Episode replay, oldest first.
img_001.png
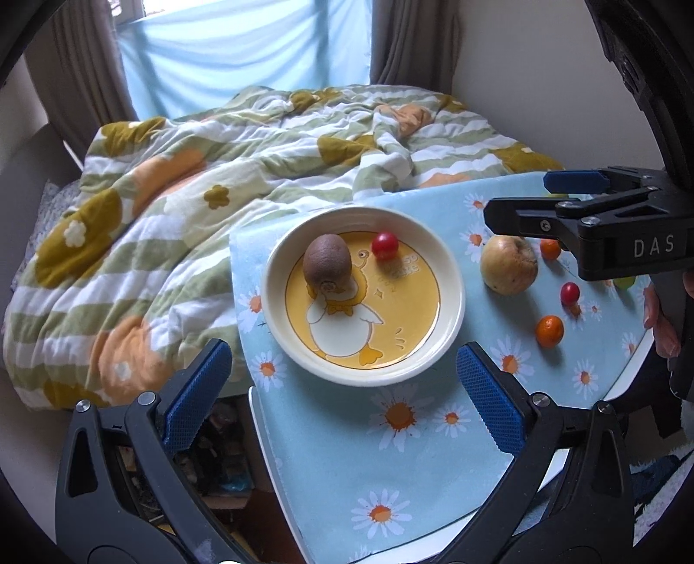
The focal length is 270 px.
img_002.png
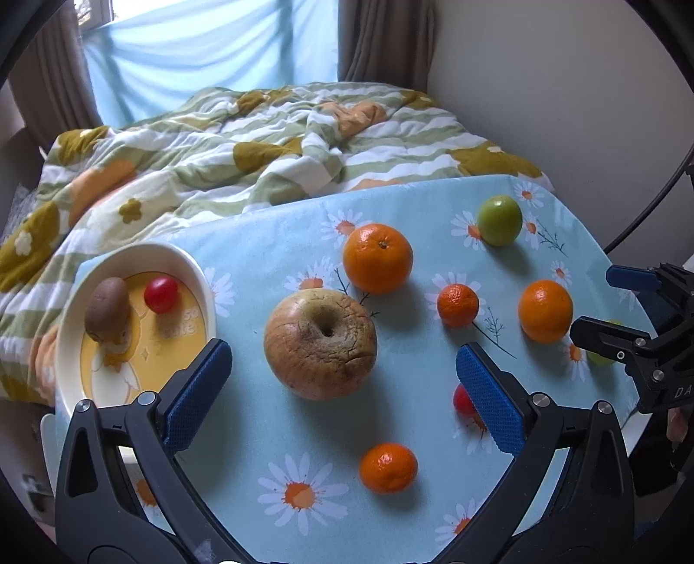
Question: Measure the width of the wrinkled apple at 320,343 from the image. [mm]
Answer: 67 millimeters.

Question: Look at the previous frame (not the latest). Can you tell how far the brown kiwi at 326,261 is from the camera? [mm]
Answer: 256 millimeters.

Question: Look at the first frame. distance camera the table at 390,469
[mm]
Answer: 184 millimeters.

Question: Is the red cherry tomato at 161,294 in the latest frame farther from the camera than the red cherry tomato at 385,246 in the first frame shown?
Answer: No.

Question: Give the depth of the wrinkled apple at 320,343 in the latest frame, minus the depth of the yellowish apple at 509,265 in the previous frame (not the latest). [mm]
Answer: -100 millimeters.

